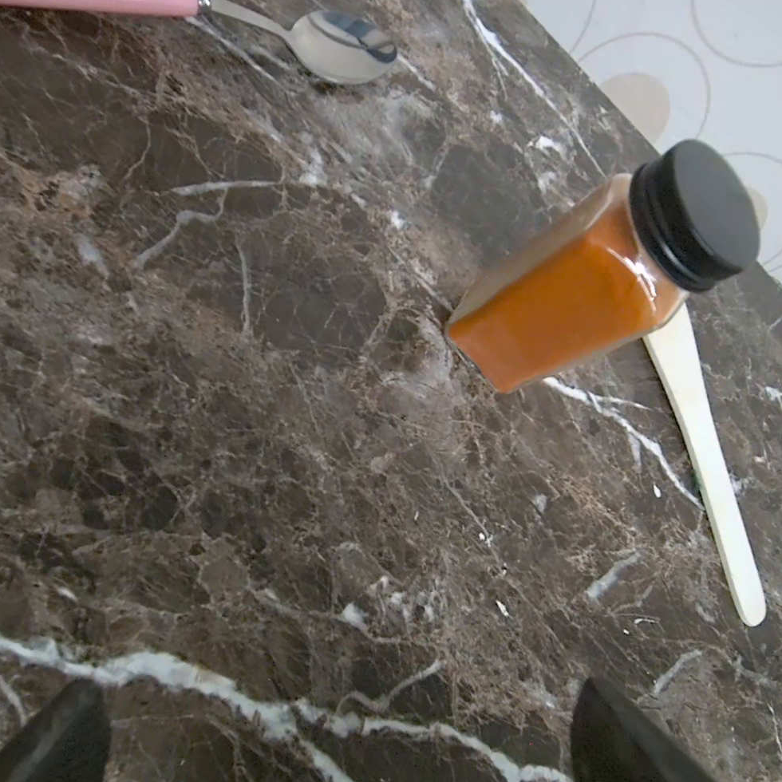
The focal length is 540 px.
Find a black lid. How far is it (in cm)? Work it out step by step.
Position in the image: (691, 205)
Edge pixels: (657, 159), (731, 275)
Size in pixels = √((731 − 657)² + (275 − 159)²) = 138 px
Actual size ≈ 3.9 cm
Depth = focal length × actual size ÷ size in pixels = 540 × 3.9 ÷ 138 = 15.3 cm
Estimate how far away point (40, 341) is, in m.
0.172
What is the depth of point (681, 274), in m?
0.165
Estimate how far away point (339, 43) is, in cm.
25.2
